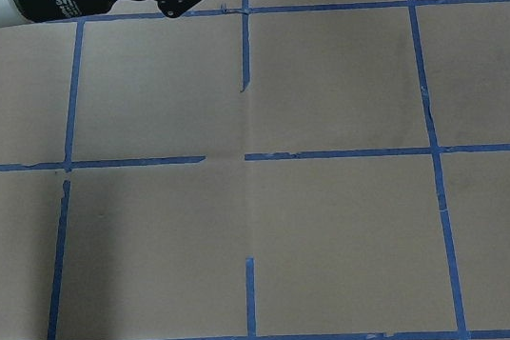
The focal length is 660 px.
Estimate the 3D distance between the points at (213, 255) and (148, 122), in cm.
21.2
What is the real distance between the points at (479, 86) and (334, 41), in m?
0.208
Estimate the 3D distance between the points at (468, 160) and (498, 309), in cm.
19.4
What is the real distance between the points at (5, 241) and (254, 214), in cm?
32.2
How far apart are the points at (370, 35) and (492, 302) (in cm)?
40.0
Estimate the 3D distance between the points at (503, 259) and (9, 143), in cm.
66.1
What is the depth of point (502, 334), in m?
0.772
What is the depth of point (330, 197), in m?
0.857
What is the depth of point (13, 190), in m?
0.886
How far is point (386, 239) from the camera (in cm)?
83.0
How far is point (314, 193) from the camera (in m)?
0.861
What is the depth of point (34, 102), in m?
0.942
